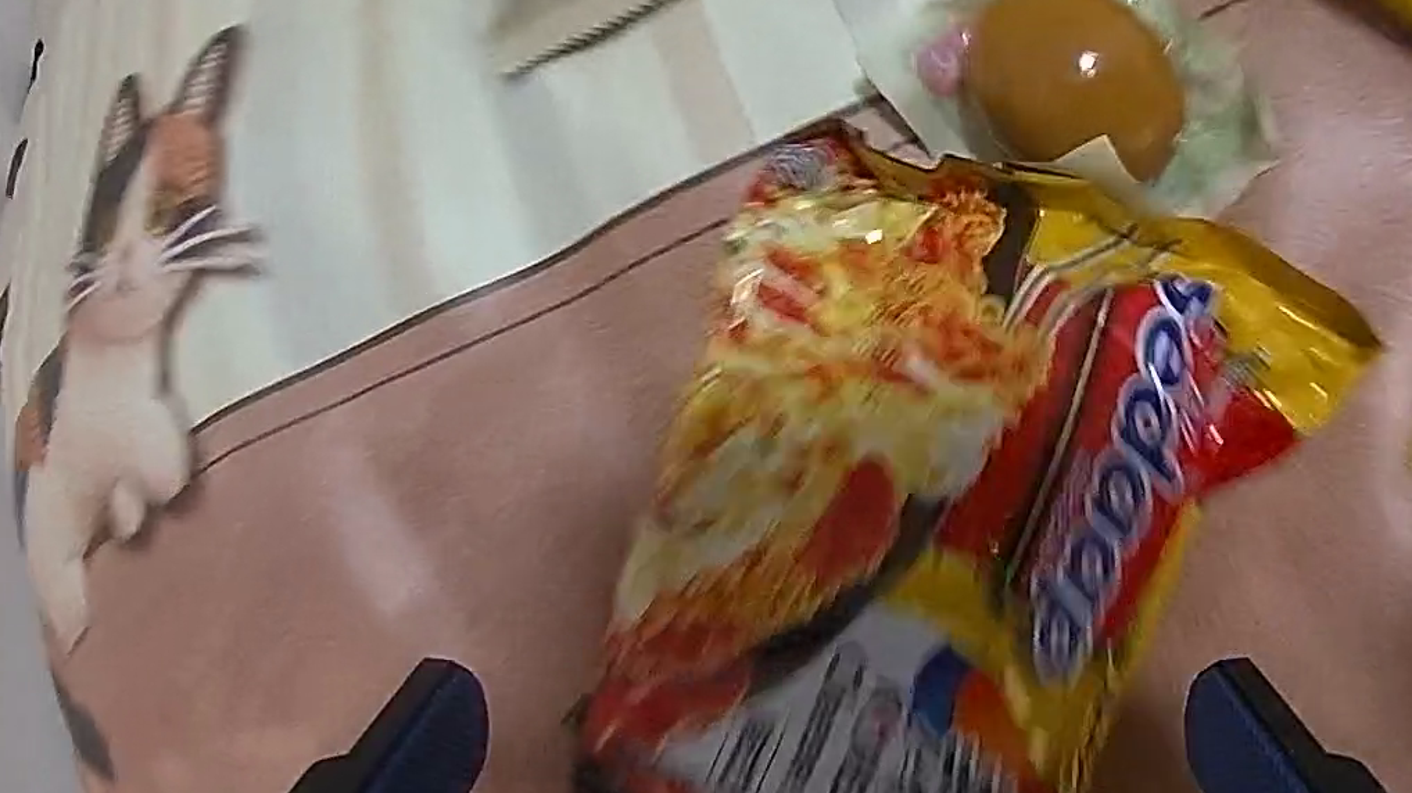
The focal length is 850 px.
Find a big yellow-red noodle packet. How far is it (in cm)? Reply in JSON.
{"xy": [877, 771], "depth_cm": 14.2}
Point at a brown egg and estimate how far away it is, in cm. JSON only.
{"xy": [1061, 71], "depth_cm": 13.8}
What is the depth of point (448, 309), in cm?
18.7
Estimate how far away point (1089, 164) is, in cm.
13.9
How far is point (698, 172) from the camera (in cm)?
17.0
